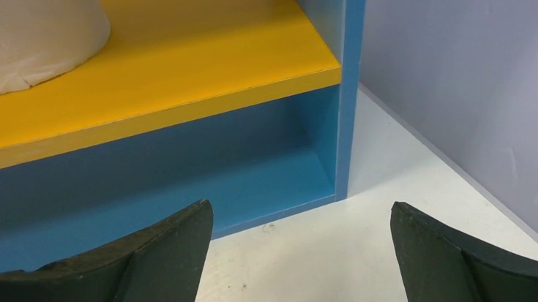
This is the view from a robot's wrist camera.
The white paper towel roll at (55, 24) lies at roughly 167 millimeters from the camera.
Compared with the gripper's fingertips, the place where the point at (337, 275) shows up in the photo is lower.
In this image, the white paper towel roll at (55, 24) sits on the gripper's left.
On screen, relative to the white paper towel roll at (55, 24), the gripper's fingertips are lower.
